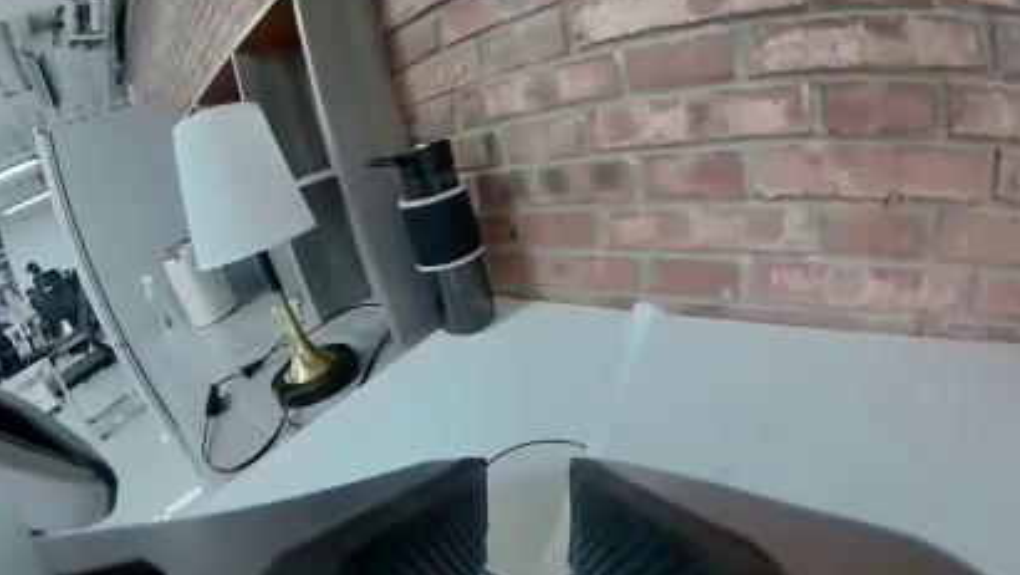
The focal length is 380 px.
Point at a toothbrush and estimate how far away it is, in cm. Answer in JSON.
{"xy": [628, 354], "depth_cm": 39.4}
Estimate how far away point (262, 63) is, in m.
0.55
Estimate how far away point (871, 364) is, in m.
0.28
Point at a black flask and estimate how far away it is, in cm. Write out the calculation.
Pixel: (444, 237)
Edges: (411, 150), (482, 328)
Apparent size = sqrt((482 - 411)^2 + (328 - 150)^2) = 192 px
True size: about 24.2 cm
Depth = focal length * true size / apparent size = 380 * 24.2 / 192 = 47.9 cm
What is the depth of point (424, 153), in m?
0.42
